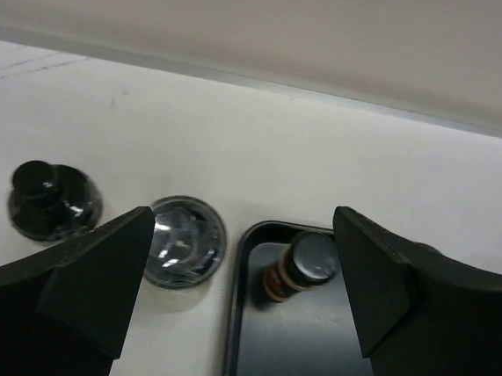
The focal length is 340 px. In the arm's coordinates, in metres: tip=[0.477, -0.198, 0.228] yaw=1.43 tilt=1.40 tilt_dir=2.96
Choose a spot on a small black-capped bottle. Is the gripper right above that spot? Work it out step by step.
Small black-capped bottle: pixel (309, 263)
Spot straight below the gripper: (217, 265)
Offset right in the picture ≈ 0.070 m
Offset up in the picture ≈ 0.010 m
Picture right, in the arm's axes = (cos(yaw), sin(yaw)) = (cos(1.43), sin(1.43)) = (0.140, 0.990)
Picture up, in the arm's axes = (-sin(yaw), cos(yaw)) = (-0.990, 0.140)
Move = offset right · picture right + offset up · picture up = 0.070 · (0.140, 0.990) + 0.010 · (-0.990, 0.140) = (0.000, 0.071) m
Target = tip + move = (0.477, -0.198) + (0.000, 0.071) = (0.477, -0.127) m
Length of the move = √(0.000² + 0.071²) = 0.071 m
Lined up (within 0.02 m)? 0.071 ≥ 0.02, so no
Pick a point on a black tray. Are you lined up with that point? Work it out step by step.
Black tray: pixel (299, 339)
Spot straight below the gripper: (217, 265)
Offset right in the picture ≈ 0.098 m
Offset up in the picture ≈ -0.034 m
Picture right, in the arm's axes = (cos(yaw), sin(yaw)) = (cos(1.43), sin(1.43)) = (0.140, 0.990)
Picture up, in the arm's axes = (-sin(yaw), cos(yaw)) = (-0.990, 0.140)
Move = offset right · picture right + offset up · picture up = 0.098 · (0.140, 0.990) + (-0.034) · (-0.990, 0.140) = (0.047, 0.092) m
Target = tip + move = (0.477, -0.198) + (0.047, 0.092) = (0.524, -0.106) m
Length of the move = √(0.047² + 0.092²) = 0.103 m
Lined up (within 0.02 m)? 0.103 ≥ 0.02, so no
